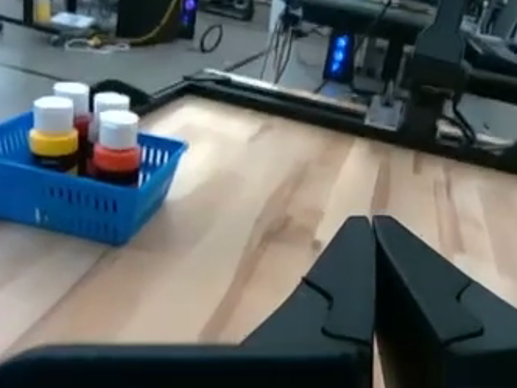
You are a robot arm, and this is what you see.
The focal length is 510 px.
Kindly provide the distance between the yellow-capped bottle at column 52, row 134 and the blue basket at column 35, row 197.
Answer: 4.9 cm.
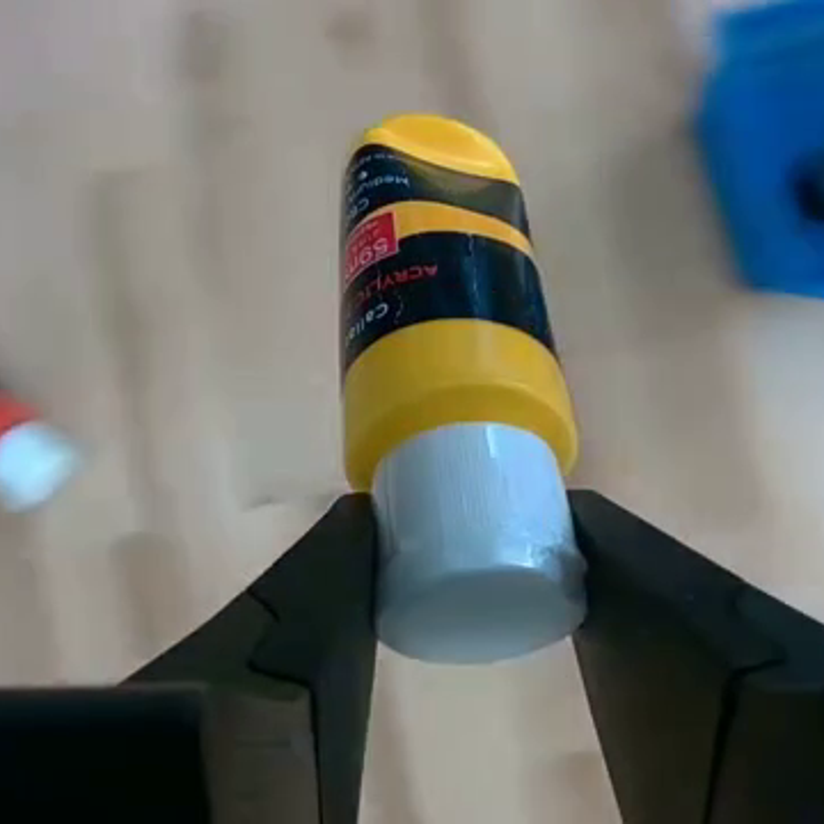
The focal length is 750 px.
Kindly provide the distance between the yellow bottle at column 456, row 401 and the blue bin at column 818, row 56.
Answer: 30.5 cm.
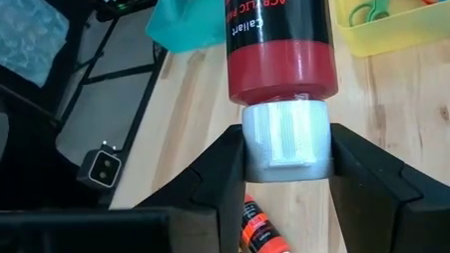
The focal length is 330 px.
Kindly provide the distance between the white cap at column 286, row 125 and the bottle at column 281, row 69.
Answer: 1.5 cm.
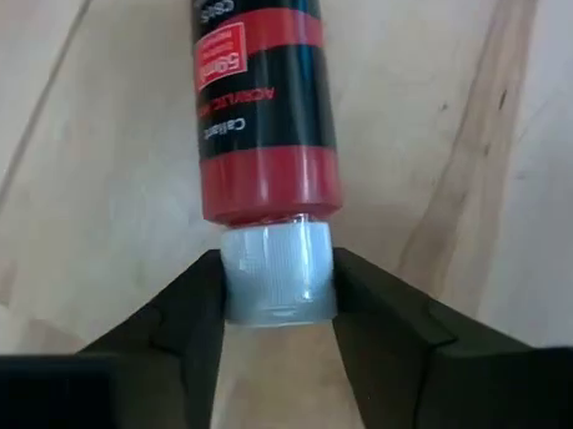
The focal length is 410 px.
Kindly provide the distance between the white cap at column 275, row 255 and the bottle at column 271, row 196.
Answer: 1.3 cm.
